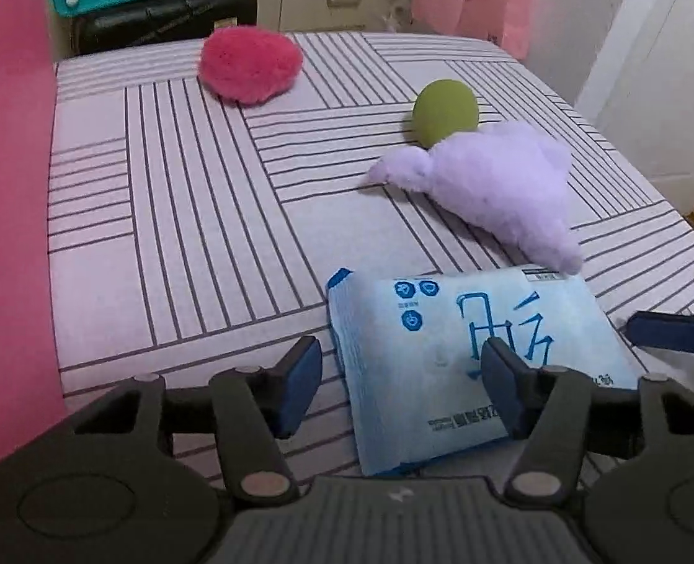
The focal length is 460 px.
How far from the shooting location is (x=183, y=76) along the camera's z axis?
280 mm

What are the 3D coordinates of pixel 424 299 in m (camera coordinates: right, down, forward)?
(0.028, 0.007, 0.169)

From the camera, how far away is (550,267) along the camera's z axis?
19.8 centimetres

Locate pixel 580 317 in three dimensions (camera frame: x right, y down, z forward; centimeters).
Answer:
(10.1, 1.7, 18.3)

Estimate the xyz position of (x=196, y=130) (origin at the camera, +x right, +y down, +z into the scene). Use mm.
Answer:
(-88, -84, 246)

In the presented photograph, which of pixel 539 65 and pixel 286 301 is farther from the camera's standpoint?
pixel 539 65

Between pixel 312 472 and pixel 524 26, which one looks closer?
pixel 312 472

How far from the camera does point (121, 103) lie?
0.830ft

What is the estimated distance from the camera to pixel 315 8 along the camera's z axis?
40.53 inches

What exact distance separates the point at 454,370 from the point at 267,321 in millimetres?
73

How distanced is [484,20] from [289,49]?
2.291 feet

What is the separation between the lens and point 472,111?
0.810 feet

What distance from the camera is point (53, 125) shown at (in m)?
0.232

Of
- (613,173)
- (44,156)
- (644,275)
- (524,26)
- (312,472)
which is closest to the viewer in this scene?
(312,472)

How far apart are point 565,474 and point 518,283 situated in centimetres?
13.2

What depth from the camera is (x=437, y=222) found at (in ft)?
0.746

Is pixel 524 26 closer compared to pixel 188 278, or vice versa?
pixel 188 278

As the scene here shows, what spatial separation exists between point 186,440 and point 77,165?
16.3 centimetres

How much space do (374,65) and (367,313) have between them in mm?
239

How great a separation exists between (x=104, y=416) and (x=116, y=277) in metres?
0.113

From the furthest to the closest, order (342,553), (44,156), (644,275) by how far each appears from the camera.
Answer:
(644,275) → (44,156) → (342,553)

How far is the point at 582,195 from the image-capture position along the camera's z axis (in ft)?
0.869

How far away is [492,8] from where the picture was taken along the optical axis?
74.4cm
